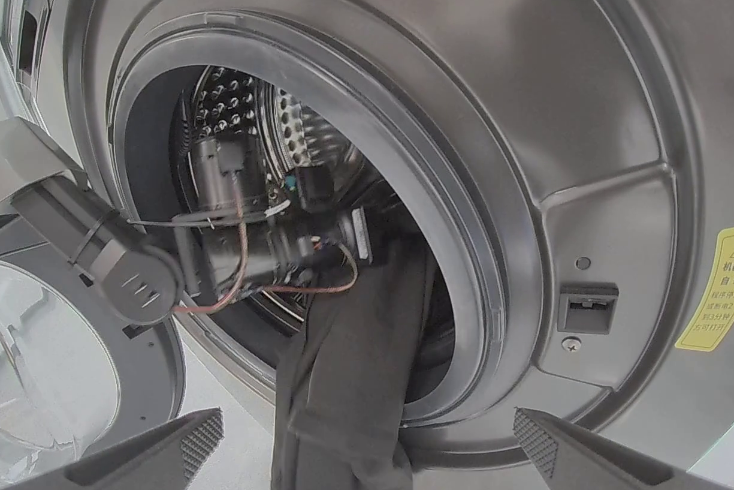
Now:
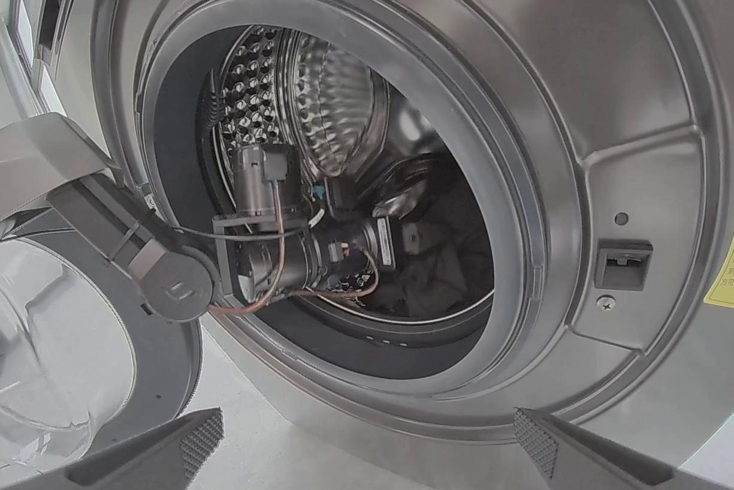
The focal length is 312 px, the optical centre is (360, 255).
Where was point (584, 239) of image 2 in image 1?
[544, 283]
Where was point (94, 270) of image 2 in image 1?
[73, 292]
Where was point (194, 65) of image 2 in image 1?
[161, 96]
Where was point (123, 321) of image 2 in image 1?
[105, 345]
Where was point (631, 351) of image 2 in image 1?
[602, 388]
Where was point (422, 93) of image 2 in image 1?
[366, 138]
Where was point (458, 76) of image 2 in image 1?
[404, 120]
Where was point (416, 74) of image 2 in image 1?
[361, 118]
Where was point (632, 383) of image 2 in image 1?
[603, 419]
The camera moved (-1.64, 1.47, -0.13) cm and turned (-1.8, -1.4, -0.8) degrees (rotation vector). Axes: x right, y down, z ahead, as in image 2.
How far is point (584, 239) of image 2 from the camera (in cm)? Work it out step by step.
Match in image 1: (544, 283)
Lens distortion: too large to triangulate
Estimated depth ≈ 10.7 cm
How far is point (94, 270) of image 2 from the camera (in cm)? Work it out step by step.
Match in image 1: (73, 292)
Lens distortion: too large to triangulate
Estimated depth ≈ 27.0 cm
